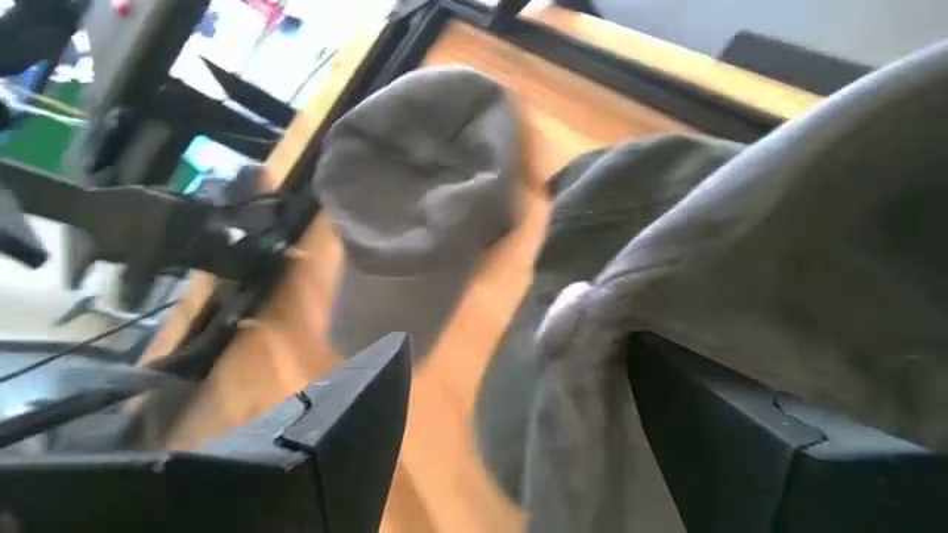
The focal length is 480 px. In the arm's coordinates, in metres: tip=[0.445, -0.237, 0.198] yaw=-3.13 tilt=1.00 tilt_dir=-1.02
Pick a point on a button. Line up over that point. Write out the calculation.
Button: at (571, 320)
Spot straight below the gripper: (743, 434)
Error right in the image ≈ 0.013 m (as if seen from straight overhead; perspective puts the point's pixel left of the landing spot)
Error up in the image ≈ 0.003 m
Image right, in the arm's axes = (cos(yaw), sin(yaw)) = (cos(-3.13), sin(-3.13)) = (-1.000, -0.012)
Image up, in the arm's axes = (-sin(yaw), cos(yaw)) = (0.012, -1.000)
Move = error right * image right + error up * image up = 0.013 * (-1.000, -0.012) + 0.003 * (0.012, -1.000) = (-0.013, -0.003) m
Target = tip + move = (0.445, -0.237) + (-0.013, -0.003) = (0.432, -0.240) m
Length of the move = sqrt((-0.013)^2 + (-0.003)^2) = 0.013 m
Lined up already (within 0.02 m)? 0.013 < 0.02, so yes
